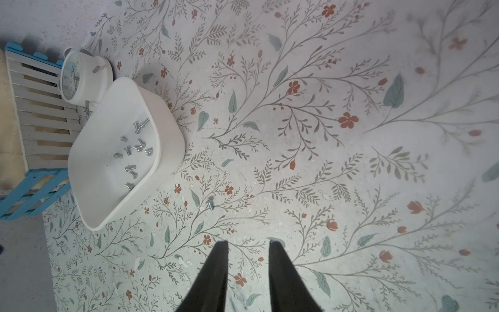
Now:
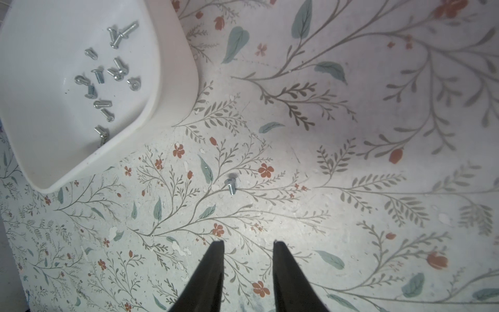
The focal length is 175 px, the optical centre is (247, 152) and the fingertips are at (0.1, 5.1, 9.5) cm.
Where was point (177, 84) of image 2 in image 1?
[171, 146]
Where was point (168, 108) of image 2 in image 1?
[166, 162]
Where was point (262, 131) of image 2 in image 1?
[223, 165]
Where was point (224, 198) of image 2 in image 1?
[207, 215]
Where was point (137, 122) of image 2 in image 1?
[150, 172]
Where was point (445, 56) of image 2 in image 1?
[298, 110]
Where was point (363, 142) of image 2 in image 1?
[274, 160]
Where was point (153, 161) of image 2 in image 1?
[162, 199]
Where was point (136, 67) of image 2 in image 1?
[150, 142]
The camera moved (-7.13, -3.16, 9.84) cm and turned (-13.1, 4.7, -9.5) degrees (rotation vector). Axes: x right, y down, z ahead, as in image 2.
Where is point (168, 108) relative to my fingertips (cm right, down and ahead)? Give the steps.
In image 1: (166, 162)
Lens distortion: small
Without the rotation = (166, 162) rotated by (13.1, -4.7, 9.5) degrees = (149, 106)
Disparity in x = 149 - 168 = -19 px
Pixels from centre = 149 - 247 = -98 px
Depth = (focal length * move right - pixels from centre * move ahead) / disparity = (175 * (-7.13) - (-98) * 9.84) / (-19) = (-1247.75 - (-964.32)) / (-19) = -283.43 / (-19) = 14.9 cm
Right of the camera ≈ -6.7 cm
Down from the camera ≈ -3.6 cm
Offset = (right, down, depth) - fingertips = (-6.7, -3.6, 14.9) - (0.1, 5.1, 9.5) = (-6.8, -8.7, 5.4) cm
Between the fingers? no
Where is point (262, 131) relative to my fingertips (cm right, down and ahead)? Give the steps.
In image 1: (223, 165)
Lens distortion: small
Without the rotation = (223, 165) rotated by (13.1, -4.7, 9.5) degrees = (209, 119)
Disparity in x = 209 - 262 = -53 px
Pixels from centre = 209 - 247 = -38 px
Depth = (focal length * move right - pixels from centre * move ahead) / disparity = (175 * (-7.13) - (-38) * 9.84) / (-53) = (-1247.75 - (-373.92)) / (-53) = -873.83 / (-53) = 16.5 cm
Right of the camera ≈ 1.4 cm
Down from the camera ≈ -1.8 cm
Offset = (right, down, depth) - fingertips = (1.4, -1.8, 16.5) - (0.1, 5.1, 9.5) = (1.3, -6.9, 7.0) cm
Between the fingers? no
